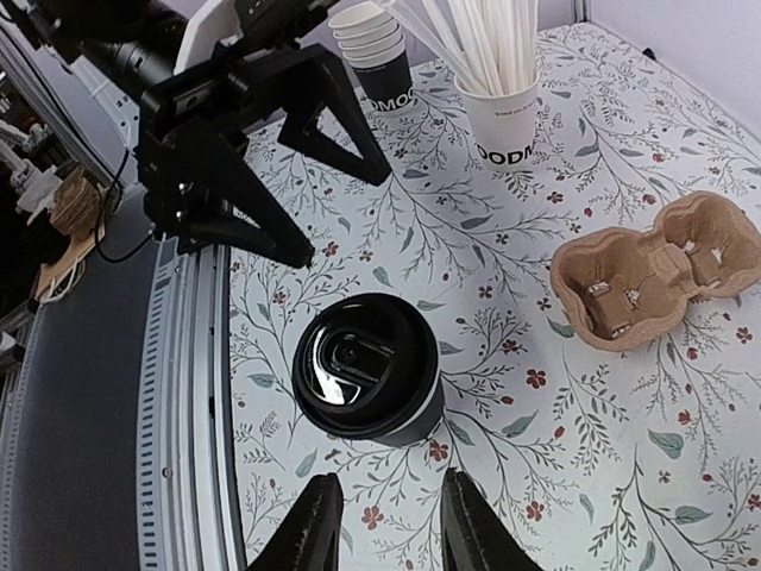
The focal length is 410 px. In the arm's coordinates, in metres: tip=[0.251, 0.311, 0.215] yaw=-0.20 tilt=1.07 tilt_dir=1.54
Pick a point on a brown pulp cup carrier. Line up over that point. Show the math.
Brown pulp cup carrier: pixel (624, 284)
Spot straight below the gripper: (474, 511)
Offset right in the image ≈ 0.157 m
Offset up in the image ≈ 0.165 m
Image right, in the arm's axes = (cos(yaw), sin(yaw)) = (cos(-0.20), sin(-0.20)) = (0.980, -0.199)
Image up, in the arm's axes = (-sin(yaw), cos(yaw)) = (0.199, 0.980)
Move = offset right × image right + offset up × image up = 0.157 × (0.980, -0.199) + 0.165 × (0.199, 0.980) = (0.187, 0.130) m
Goal = tip + move = (0.251, 0.311) + (0.187, 0.130) = (0.438, 0.441) m
Length of the move = √(0.187² + 0.130²) = 0.228 m
Lined up before moving (within 0.02 m)? 0.228 ≥ 0.02, so no
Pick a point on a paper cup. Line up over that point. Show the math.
Paper cup: pixel (503, 121)
Spot straight below the gripper: (474, 511)
Offset right in the image ≈ 0.085 m
Offset up in the image ≈ 0.325 m
Image right, in the arm's axes = (cos(yaw), sin(yaw)) = (cos(-0.20), sin(-0.20)) = (0.980, -0.199)
Image up, in the arm's axes = (-sin(yaw), cos(yaw)) = (0.199, 0.980)
Move = offset right × image right + offset up × image up = 0.085 × (0.980, -0.199) + 0.325 × (0.199, 0.980) = (0.148, 0.302) m
Goal = tip + move = (0.251, 0.311) + (0.148, 0.302) = (0.399, 0.613) m
Length of the move = √(0.148² + 0.302²) = 0.336 m
Lined up before moving (within 0.02 m)? 0.336 ≥ 0.02, so no
